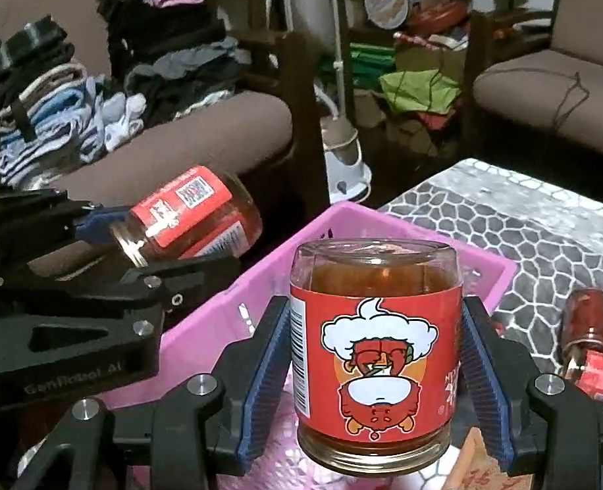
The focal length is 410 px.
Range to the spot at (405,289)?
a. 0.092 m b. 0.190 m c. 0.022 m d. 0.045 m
a
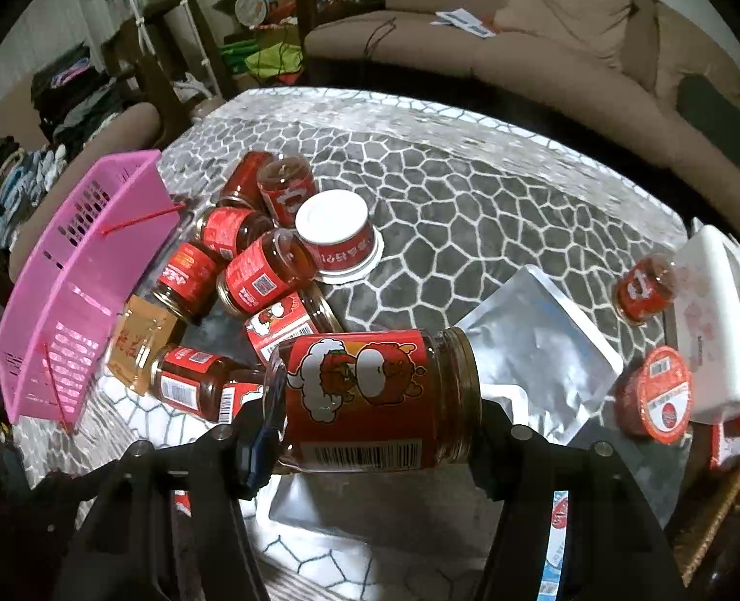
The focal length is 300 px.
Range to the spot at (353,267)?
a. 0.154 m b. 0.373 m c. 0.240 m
c
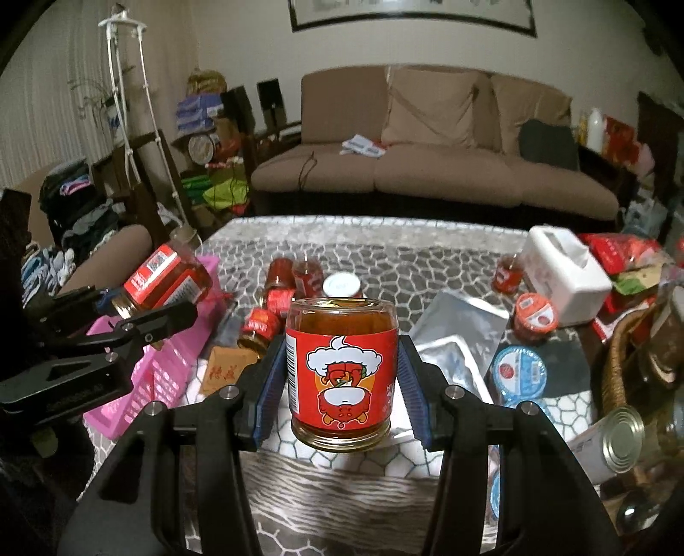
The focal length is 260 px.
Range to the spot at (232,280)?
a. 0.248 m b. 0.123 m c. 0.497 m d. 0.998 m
c
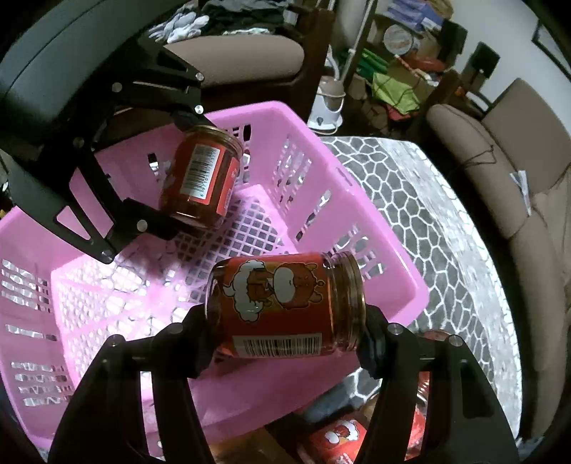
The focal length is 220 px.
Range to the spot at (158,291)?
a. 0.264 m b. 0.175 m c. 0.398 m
b
